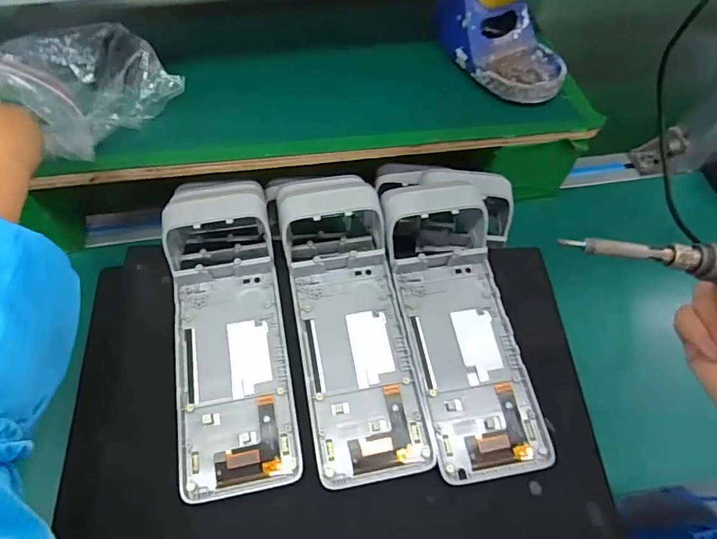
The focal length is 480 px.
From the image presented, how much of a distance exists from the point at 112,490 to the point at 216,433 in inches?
2.93

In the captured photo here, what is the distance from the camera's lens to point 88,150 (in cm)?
38.6

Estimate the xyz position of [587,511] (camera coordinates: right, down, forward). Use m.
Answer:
(0.152, 0.161, 0.333)

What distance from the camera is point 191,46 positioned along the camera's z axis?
1.993 ft

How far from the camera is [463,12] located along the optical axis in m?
0.444

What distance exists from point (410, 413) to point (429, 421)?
0.014 m

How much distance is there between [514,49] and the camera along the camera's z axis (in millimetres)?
473

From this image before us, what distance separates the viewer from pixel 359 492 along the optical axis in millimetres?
321

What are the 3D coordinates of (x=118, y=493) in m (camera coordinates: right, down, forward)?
(-0.158, 0.147, 0.321)

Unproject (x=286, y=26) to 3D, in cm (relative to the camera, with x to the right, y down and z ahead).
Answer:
(-9.4, -31.5, 61.5)

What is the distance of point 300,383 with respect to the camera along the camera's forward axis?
352 mm

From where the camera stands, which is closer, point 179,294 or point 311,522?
point 311,522

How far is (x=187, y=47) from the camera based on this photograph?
60.7 cm

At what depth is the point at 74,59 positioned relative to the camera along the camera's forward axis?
1.384 feet

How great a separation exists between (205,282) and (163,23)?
38.0 cm

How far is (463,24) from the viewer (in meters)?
0.449

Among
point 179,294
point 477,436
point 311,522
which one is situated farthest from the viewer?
point 179,294

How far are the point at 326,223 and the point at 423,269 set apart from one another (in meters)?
0.129

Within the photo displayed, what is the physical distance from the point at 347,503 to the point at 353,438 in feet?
0.133

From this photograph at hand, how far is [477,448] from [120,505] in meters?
0.240

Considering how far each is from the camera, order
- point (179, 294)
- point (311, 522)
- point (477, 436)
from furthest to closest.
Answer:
point (179, 294) → point (477, 436) → point (311, 522)

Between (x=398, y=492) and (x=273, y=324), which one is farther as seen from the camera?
(x=273, y=324)

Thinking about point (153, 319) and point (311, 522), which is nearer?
point (311, 522)
